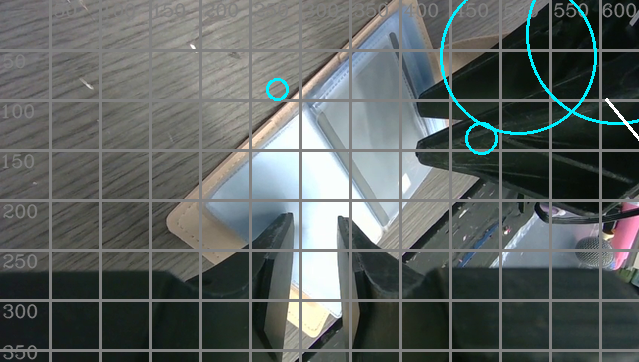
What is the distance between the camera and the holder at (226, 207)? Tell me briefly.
Somewhere near 0.134 metres.
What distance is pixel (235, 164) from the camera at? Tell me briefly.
Around 0.132 metres.
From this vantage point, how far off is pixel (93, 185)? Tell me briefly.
That's 0.104 metres.
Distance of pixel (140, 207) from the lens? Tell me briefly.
0.115 metres.
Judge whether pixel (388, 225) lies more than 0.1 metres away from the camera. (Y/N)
Y.
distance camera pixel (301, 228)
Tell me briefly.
Maybe 0.159 metres.
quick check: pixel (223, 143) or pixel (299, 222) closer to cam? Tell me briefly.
The closer one is pixel (223, 143).
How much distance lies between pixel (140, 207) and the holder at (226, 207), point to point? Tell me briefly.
I'd say 0.032 metres.
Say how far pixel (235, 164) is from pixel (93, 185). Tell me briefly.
Close to 0.049 metres.
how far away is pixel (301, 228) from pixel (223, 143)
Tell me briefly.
~0.057 metres
